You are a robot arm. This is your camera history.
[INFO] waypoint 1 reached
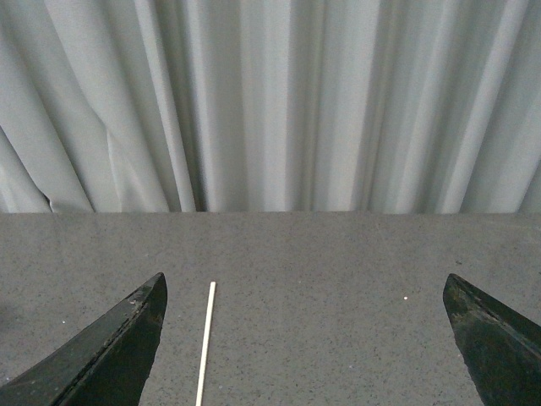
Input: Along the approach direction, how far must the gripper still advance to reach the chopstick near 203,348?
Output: ~19.1 cm
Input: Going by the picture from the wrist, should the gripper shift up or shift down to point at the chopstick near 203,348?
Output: down
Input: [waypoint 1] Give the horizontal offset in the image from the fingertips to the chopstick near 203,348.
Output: left: 9.0 cm
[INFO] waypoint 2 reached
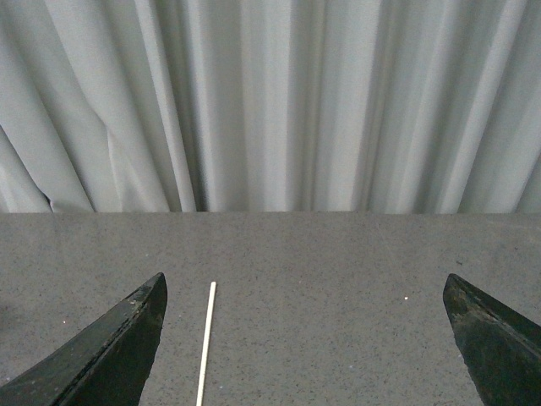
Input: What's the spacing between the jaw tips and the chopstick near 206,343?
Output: ~35.7 cm
